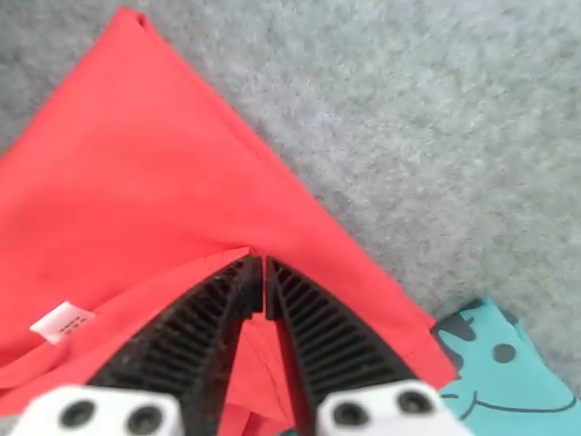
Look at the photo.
Prompt: Find the distance between the spot at pixel (329, 92) and the camera. Give it in centimeters. Return JSON.
Response: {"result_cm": 15.2}

Prompt: Depth to the spot at pixel (528, 15), please. Give it in centimeters. Return JSON.
Response: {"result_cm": 14.7}

Prompt: How far apart, point to point, are the spot at pixel (329, 92) and the spot at pixel (528, 15) (centimeters)? Return JSON.
Response: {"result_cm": 7.6}

Prompt: Range to the spot at pixel (414, 193) (centimeters)? Return JSON.
Response: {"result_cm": 16.8}

Prompt: From the camera, how far is the spot at pixel (519, 156) (centimeters)? Return JSON.
Response: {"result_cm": 16.5}

Prompt: Camera distance of the spot at pixel (212, 376) (centimeters)? Return JSON.
Response: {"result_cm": 9.1}

Prompt: What is the distance between the camera and the spot at pixel (511, 96) (centimeters)? Return JSON.
Response: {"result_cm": 15.7}

Prompt: How far away from the viewer does the spot at pixel (437, 248) sit (centimeters)? Return JSON.
Response: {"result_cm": 17.8}

